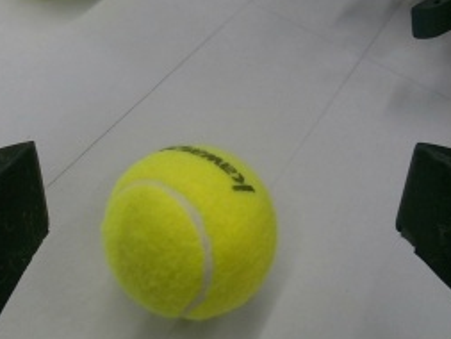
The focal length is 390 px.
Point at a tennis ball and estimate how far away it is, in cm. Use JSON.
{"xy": [188, 227], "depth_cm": 12.1}
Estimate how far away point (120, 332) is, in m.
0.162
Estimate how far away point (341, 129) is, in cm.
23.2
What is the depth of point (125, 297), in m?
0.170
